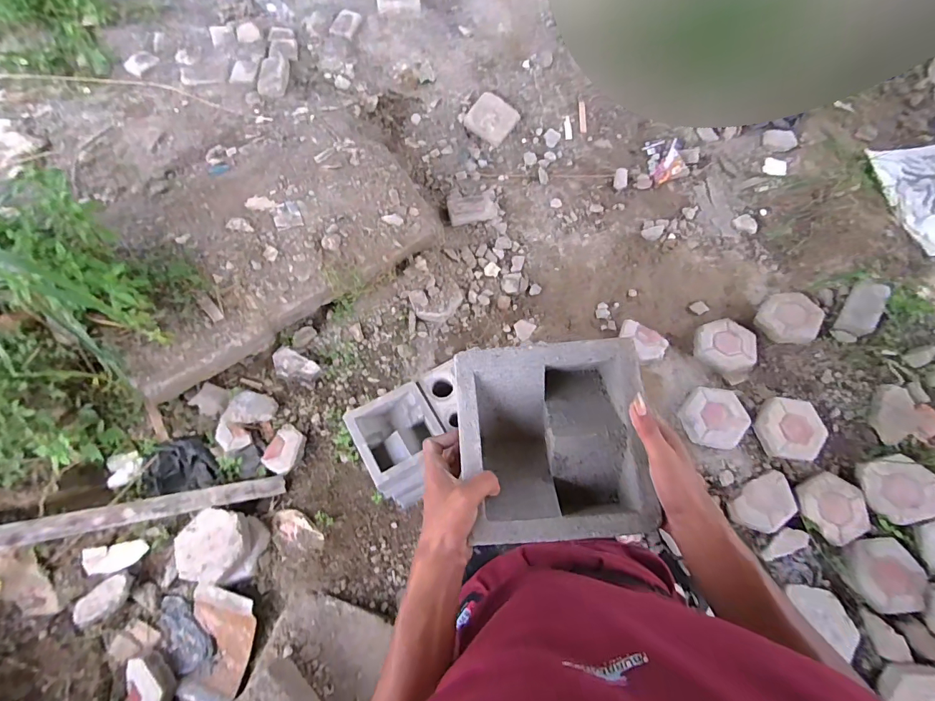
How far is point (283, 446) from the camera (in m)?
1.48
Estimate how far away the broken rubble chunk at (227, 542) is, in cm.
134.1
